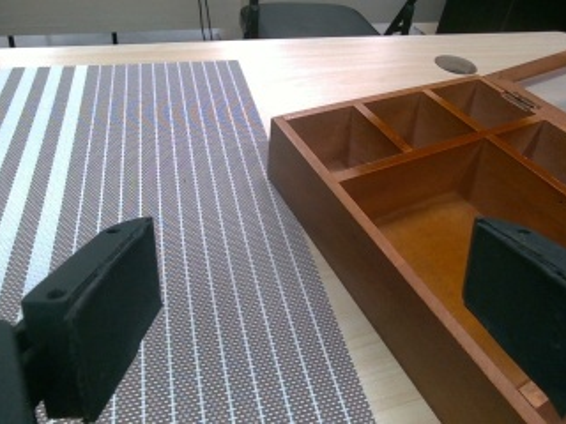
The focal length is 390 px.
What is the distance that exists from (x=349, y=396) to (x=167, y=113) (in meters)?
0.261

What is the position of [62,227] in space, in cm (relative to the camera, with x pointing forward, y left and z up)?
(23.4, 13.7, -0.9)

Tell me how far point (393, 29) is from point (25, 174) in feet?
3.498

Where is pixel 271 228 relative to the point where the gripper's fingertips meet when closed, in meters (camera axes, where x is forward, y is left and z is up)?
(0.136, 0.014, -0.003)

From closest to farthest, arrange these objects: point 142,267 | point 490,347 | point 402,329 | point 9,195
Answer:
point 142,267
point 402,329
point 490,347
point 9,195

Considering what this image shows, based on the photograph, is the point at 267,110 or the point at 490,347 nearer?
the point at 490,347

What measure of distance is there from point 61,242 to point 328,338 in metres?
0.166

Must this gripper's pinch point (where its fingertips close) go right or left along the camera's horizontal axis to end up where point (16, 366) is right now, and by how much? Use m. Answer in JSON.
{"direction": "left", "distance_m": 0.045}

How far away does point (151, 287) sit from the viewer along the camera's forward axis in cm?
9.3

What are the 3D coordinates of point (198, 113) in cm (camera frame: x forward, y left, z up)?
(33.3, 7.3, 8.6)

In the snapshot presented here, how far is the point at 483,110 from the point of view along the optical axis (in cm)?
31.5

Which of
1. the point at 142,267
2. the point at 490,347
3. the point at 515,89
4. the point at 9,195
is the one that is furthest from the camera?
the point at 515,89

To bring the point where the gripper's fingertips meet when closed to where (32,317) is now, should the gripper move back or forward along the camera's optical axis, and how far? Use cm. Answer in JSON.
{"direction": "back", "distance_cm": 5.1}

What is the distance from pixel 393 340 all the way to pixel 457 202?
13.3 cm

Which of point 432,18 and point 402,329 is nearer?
point 402,329

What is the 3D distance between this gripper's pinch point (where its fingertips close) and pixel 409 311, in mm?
89

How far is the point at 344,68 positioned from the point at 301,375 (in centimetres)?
33.8

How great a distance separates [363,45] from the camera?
1.541ft

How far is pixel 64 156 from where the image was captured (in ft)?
0.913

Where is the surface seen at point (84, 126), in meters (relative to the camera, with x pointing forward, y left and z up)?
(0.306, 0.161, 0.070)

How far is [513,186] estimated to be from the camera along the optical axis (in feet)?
0.812

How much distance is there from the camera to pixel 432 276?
0.235 m

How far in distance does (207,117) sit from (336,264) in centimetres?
18.2

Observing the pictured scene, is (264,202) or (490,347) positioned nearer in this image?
(490,347)

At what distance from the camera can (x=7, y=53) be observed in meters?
0.376

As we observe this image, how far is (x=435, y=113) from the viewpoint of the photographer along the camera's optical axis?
28.4 cm

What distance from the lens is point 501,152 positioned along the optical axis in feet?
0.816
